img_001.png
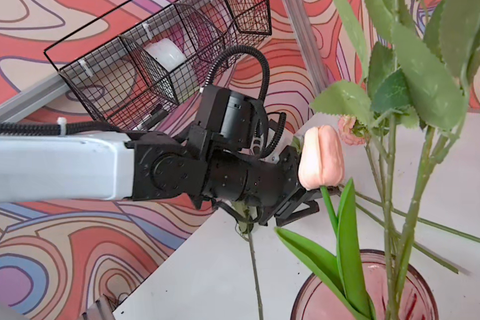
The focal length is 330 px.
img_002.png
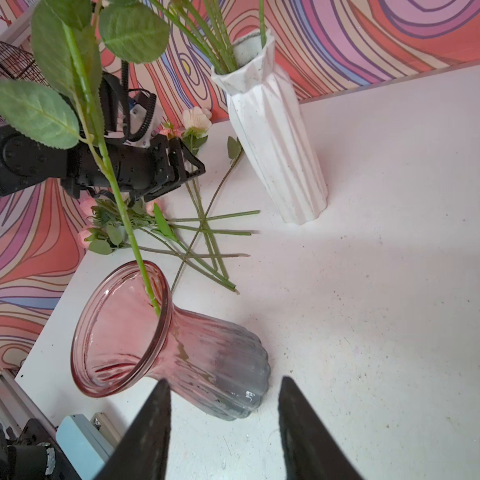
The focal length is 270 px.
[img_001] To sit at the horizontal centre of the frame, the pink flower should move left.
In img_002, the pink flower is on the left.
